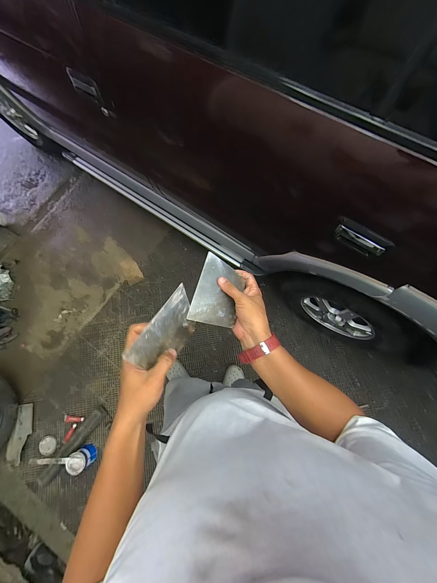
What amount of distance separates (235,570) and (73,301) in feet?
5.80

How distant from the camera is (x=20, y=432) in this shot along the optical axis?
137.3 cm

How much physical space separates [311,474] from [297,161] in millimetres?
1073

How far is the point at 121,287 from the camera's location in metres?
1.58

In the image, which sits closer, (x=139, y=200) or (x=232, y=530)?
(x=232, y=530)

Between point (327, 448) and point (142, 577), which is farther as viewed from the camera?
point (327, 448)

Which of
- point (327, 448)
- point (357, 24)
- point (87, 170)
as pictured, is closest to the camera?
point (327, 448)

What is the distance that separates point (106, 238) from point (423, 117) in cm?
179.4

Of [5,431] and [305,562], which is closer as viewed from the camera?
[305,562]

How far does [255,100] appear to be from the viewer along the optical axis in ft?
3.42

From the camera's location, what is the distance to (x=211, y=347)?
1.49 m

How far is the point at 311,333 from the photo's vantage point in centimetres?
148.8

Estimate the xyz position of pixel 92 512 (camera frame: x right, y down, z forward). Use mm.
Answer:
(-170, 298, 310)

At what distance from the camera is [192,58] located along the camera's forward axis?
103.2 centimetres

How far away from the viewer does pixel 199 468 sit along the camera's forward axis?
289 millimetres

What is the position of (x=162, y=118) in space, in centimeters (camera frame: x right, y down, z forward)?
(-29.6, -90.8, 120.6)

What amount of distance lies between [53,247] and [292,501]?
6.637ft

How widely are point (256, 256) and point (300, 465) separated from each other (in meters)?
0.96

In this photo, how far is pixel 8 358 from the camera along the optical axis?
1548 millimetres

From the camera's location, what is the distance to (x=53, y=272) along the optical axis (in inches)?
64.98

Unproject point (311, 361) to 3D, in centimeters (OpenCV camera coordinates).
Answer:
(58.6, 43.9, 145.0)

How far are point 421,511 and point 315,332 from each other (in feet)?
4.50

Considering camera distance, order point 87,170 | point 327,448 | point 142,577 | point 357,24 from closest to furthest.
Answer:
point 142,577
point 327,448
point 357,24
point 87,170
